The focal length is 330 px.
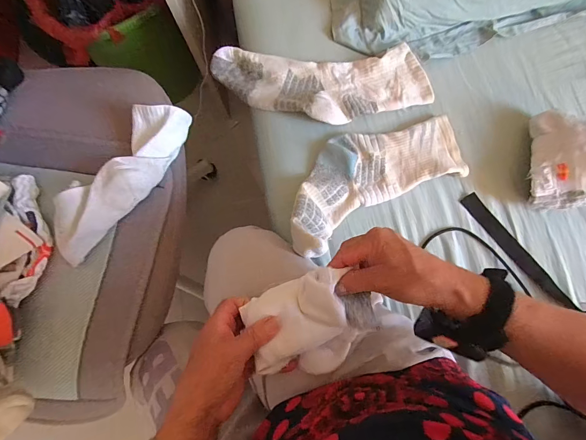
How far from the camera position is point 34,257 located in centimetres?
48.2

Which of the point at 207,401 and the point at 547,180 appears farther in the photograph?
the point at 547,180

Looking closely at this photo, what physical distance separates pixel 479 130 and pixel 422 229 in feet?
0.66

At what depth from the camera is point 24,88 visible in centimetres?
55.5

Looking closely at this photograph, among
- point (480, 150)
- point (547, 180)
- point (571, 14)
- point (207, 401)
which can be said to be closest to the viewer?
point (207, 401)

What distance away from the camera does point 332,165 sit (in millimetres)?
497

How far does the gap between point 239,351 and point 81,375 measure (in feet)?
0.95

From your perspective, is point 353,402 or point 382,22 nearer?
point 353,402

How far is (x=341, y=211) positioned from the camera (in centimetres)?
48.4

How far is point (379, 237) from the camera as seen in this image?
0.31 meters

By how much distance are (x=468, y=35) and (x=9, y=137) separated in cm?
79.8

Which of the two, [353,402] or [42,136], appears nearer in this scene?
[353,402]

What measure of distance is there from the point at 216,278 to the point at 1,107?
458mm

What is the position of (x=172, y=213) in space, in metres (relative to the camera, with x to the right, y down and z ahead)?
(-0.189, -0.010, 0.527)

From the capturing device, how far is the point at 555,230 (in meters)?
0.48

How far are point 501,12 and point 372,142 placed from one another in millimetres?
356

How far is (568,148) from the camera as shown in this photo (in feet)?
1.50

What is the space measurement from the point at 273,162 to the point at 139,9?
0.58m

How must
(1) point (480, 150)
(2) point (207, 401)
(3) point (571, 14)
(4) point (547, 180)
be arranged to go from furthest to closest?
(3) point (571, 14) > (1) point (480, 150) > (4) point (547, 180) > (2) point (207, 401)

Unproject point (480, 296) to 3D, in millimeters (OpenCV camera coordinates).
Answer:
(159, 65, 270)

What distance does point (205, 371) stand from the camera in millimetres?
303

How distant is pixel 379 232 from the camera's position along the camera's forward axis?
0.31 m

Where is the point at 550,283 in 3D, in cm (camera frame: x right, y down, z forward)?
(38.0, 9.3, 46.5)
